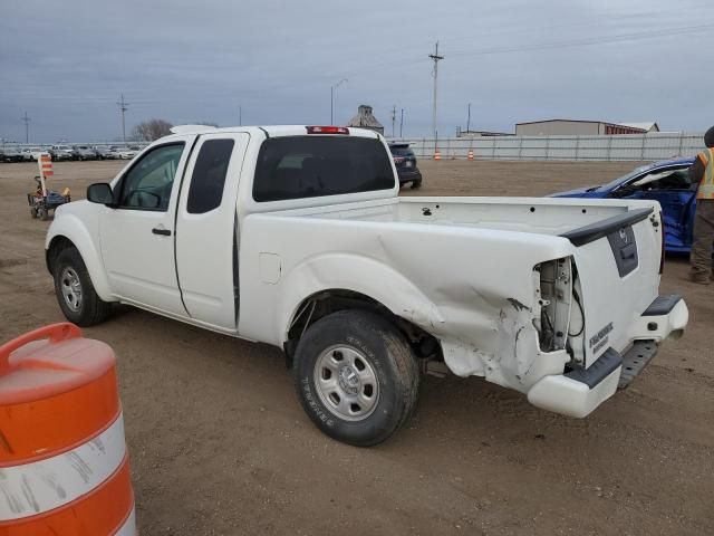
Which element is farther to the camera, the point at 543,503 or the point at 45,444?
the point at 543,503

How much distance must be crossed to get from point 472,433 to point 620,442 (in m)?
0.88

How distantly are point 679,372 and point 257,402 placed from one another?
3.22 meters

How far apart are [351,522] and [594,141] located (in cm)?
4506

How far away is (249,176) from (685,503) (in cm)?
312

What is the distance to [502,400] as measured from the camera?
414 centimetres

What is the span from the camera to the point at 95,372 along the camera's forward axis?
2.01m

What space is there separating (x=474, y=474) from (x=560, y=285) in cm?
120

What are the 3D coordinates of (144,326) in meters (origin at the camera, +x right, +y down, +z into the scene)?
(-2.06, 0.57, 5.76)

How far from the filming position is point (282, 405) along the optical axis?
407 cm

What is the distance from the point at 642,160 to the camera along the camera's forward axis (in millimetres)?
39969

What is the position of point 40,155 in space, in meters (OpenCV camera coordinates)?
(-8.15, -2.89, 15.34)

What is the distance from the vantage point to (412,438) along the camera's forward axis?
143 inches

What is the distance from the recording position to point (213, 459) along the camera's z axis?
3426 mm

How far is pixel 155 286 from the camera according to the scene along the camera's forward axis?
464 centimetres

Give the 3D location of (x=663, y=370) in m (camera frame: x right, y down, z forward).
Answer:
(2.39, 0.80, 4.64)

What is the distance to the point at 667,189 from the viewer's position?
839 cm

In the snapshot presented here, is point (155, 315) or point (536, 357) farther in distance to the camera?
point (155, 315)

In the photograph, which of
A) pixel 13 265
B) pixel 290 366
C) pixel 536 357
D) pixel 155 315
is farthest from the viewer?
pixel 13 265

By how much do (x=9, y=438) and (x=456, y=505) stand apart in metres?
2.06

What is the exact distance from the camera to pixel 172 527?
285 cm

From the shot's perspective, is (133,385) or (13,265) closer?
(133,385)

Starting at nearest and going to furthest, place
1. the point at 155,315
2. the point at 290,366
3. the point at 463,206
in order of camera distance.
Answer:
the point at 290,366 → the point at 463,206 → the point at 155,315
